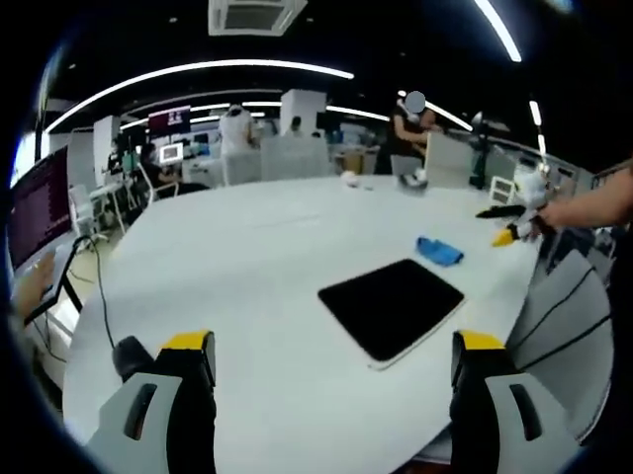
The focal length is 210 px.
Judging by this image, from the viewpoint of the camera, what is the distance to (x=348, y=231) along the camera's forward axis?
1.792ft

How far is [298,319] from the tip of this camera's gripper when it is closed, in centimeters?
16.9

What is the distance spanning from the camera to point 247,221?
58.0 cm

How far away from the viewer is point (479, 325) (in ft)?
0.838

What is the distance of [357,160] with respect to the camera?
13.063 ft

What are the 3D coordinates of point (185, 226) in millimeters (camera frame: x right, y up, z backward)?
(-436, 47, -540)

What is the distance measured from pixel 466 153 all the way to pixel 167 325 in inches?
71.97

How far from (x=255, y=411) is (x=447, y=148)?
1543 millimetres

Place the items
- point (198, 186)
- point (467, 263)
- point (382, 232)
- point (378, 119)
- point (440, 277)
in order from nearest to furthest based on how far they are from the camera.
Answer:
point (440, 277) → point (467, 263) → point (382, 232) → point (198, 186) → point (378, 119)

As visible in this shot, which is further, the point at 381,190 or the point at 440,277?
the point at 381,190

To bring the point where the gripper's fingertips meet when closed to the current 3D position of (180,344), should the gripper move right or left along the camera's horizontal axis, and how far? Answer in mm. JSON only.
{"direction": "left", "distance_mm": 72}

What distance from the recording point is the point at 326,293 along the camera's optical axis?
1.068ft

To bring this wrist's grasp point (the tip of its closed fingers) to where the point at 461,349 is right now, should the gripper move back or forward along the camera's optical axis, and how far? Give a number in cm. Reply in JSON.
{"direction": "back", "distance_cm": 4.5}

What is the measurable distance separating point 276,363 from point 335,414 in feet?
0.299

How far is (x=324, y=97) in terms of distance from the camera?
14.548 ft

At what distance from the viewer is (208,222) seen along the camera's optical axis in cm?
57.0

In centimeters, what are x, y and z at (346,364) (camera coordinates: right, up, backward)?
(2.3, -14.4, -21.6)

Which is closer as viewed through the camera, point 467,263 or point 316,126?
point 467,263

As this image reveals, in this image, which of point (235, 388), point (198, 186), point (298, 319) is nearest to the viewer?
point (235, 388)

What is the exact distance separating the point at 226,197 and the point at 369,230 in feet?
2.031

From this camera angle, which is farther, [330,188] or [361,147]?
[361,147]

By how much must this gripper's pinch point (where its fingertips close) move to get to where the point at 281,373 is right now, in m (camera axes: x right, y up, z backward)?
(-0.049, -0.098, -0.076)

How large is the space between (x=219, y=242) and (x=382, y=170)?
59.74 inches

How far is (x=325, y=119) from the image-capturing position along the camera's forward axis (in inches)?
150.88

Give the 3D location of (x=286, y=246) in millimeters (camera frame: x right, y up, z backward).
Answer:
(-91, -10, -464)

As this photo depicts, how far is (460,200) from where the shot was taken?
1012 mm

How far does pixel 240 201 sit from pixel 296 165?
1.745 ft
